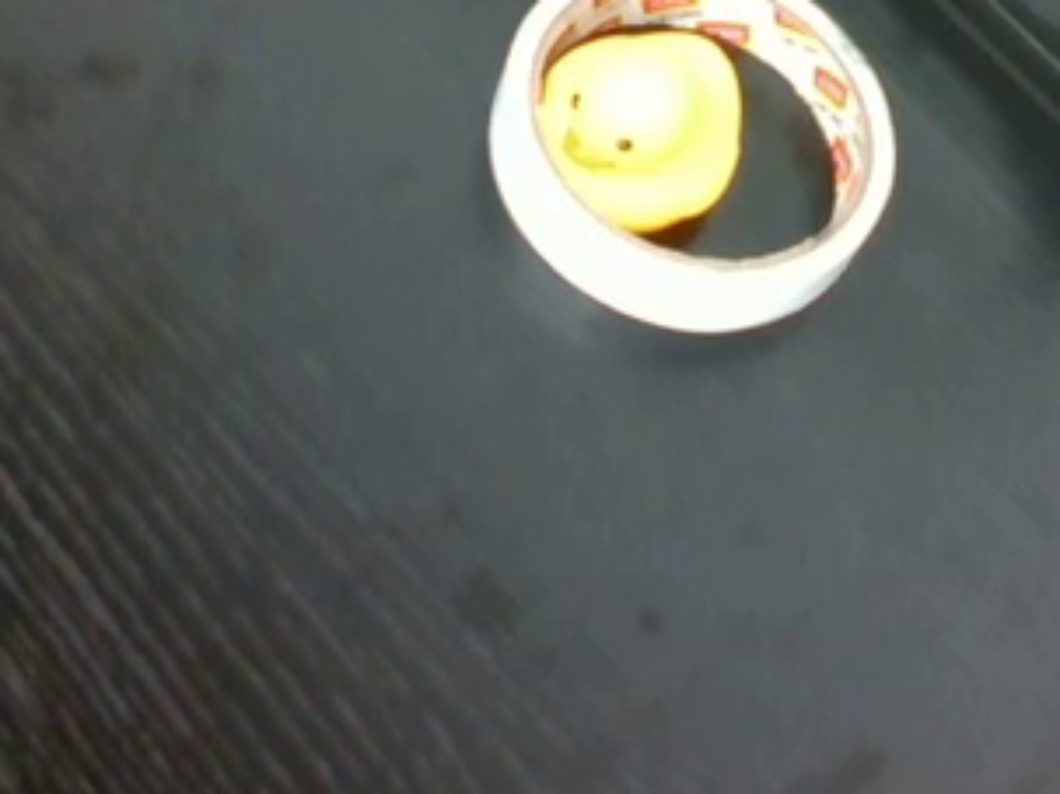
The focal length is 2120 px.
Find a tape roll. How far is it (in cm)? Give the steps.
Position in the image: (648, 281)
Endpoints: (513, 44), (865, 239)
Span in the image = sqrt((865 - 513)^2 + (239 - 44)^2) = 402 px
Actual span ≈ 9.0 cm
Distance = focal length * actual span / span in the image = 2120 * 9.0 / 402 = 47.5 cm
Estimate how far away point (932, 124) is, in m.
0.527
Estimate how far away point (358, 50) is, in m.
0.486
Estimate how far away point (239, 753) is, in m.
0.393
